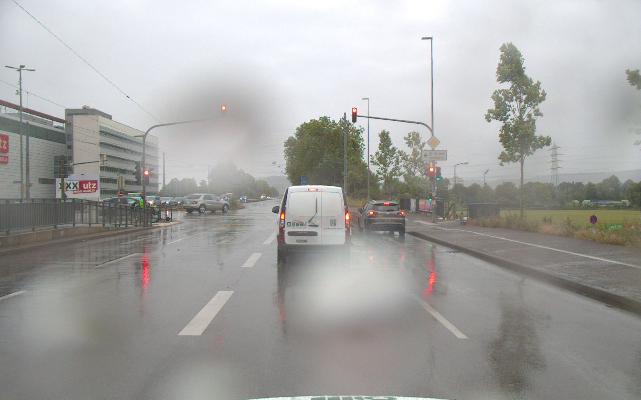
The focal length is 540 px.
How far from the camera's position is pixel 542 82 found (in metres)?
26.5

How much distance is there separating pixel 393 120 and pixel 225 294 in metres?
24.9

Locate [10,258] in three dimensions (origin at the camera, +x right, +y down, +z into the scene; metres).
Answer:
(-7.81, 1.47, 13.36)

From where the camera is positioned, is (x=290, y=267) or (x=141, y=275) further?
(x=290, y=267)

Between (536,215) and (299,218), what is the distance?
12.3 metres

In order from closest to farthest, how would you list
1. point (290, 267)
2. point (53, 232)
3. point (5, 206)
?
point (290, 267), point (5, 206), point (53, 232)

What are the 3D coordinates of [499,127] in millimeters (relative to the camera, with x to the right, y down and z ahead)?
(10037, -3842, 31180)

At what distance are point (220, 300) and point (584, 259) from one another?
861cm

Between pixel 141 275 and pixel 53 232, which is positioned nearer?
pixel 141 275

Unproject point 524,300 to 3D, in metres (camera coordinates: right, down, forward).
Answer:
(3.01, 1.50, 8.13)

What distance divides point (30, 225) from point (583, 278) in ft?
48.8

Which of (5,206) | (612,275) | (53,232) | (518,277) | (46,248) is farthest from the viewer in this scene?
(53,232)

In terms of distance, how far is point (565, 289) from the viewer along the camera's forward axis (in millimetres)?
9438

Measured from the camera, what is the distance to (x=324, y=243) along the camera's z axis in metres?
12.3

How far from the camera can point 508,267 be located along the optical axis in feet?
40.7

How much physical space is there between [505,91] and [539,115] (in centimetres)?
247

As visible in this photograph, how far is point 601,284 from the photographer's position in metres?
9.08

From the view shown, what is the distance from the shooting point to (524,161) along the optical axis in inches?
1006

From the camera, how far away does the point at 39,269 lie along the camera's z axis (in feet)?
54.5

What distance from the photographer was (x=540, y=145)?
24516 mm

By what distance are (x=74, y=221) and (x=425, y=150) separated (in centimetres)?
1997

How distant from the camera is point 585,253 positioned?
43.2ft

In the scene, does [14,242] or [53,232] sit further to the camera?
[53,232]
